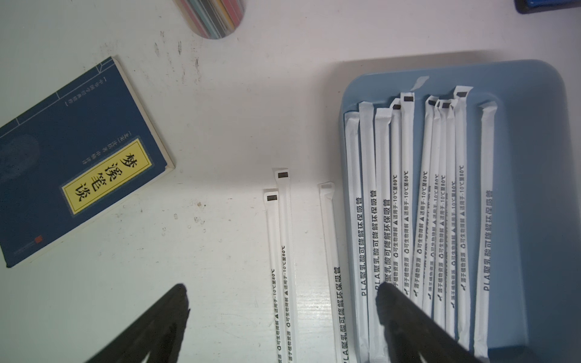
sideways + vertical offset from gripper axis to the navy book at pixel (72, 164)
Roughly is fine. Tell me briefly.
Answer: 22 cm to the left and 1 cm up should do it.
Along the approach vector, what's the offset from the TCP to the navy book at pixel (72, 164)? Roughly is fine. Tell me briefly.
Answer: I'd say 13 cm.
